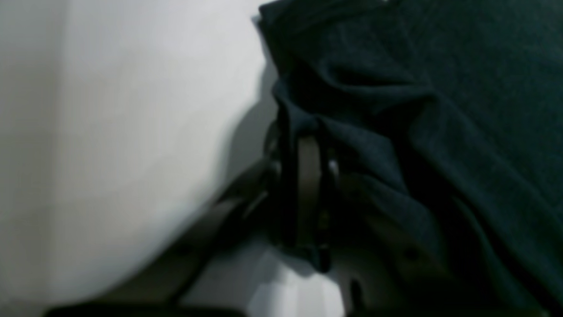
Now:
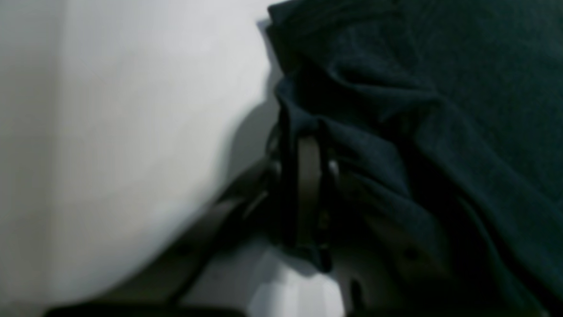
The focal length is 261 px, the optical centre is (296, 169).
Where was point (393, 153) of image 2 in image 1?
[391, 160]
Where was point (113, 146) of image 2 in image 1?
[109, 152]
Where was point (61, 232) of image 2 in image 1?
[56, 239]
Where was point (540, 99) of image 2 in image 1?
[538, 105]
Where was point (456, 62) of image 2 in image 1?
[453, 67]
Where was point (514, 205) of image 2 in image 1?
[511, 211]
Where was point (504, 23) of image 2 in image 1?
[502, 28]
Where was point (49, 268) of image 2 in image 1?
[43, 276]
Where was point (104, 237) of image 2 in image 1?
[99, 244]
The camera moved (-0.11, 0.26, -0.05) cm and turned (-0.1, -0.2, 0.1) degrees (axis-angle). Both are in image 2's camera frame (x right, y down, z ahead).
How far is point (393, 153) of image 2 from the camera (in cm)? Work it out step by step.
Match in image 1: (391, 160)
Lens distortion: small
Without the rotation = (391, 160) rotated by (0.1, 0.2, -0.1) degrees = (392, 159)
Parallax in y = 159 - 153 = 6 px, too small to triangulate
Estimated depth ≈ 12.9 cm
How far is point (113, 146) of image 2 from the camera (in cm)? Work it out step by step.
Match in image 1: (109, 152)
Lens distortion: small
Without the rotation = (109, 152) rotated by (0.1, 0.2, -0.1) degrees = (110, 152)
Parallax in y = 152 - 146 = 6 px, too small to triangulate
Estimated depth ≈ 10.7 cm
